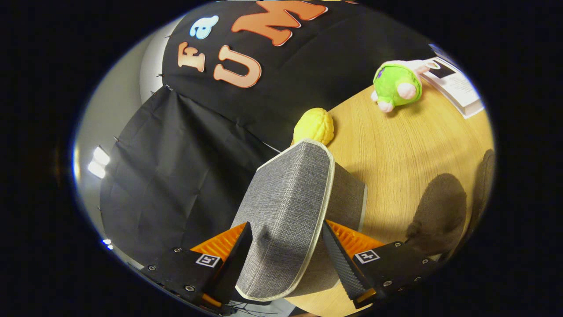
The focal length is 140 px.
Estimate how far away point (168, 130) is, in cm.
79.9
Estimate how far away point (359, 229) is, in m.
0.207
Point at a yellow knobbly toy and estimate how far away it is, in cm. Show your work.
Pixel: (312, 125)
Edges: (294, 126), (334, 127)
Size in the image = sqrt((334 - 294)^2 + (127 - 126)^2) = 40 px
Actual size: about 13.2 cm
Distance from the camera = focal length * actual size / size in the image = 140 * 13.2 / 40 = 46.2 cm
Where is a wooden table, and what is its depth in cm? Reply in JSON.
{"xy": [408, 145], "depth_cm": 20.8}
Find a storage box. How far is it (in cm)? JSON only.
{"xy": [347, 193], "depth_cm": 20.9}
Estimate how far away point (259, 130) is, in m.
1.048
